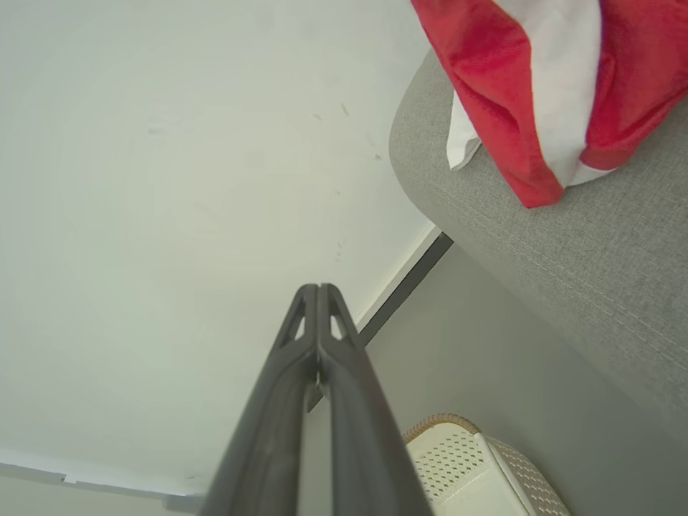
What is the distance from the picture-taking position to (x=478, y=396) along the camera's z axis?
1.841ft

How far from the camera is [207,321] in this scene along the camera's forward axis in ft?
2.354

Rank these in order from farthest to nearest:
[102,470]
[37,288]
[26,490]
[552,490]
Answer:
[102,470]
[26,490]
[37,288]
[552,490]

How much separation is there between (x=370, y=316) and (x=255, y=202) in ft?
1.167

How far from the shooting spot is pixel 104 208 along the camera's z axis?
1.868 ft

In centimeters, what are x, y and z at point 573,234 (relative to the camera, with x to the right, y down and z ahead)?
(12.8, -1.3, 19.6)

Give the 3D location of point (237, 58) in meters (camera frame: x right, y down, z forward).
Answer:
(-0.154, -0.288, 0.511)

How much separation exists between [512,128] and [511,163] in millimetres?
18

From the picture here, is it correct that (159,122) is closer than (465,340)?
Yes

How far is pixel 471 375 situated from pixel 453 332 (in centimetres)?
9.0

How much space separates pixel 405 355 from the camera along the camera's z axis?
0.731 metres

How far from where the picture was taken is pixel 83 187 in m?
0.547

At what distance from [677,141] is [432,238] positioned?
55.7cm

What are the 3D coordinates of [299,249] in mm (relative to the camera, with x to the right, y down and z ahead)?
(-88, -16, 681)

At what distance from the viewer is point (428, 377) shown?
659 mm

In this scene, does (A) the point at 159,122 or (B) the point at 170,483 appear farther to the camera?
(B) the point at 170,483

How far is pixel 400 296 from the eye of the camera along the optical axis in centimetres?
77.9

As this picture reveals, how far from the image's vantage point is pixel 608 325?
18.3cm

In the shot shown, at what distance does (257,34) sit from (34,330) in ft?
2.279

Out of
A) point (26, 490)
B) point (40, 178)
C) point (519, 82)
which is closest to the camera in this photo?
point (519, 82)

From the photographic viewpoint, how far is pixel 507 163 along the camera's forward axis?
0.195 metres

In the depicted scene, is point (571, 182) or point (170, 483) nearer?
point (571, 182)

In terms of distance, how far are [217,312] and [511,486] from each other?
0.589 meters
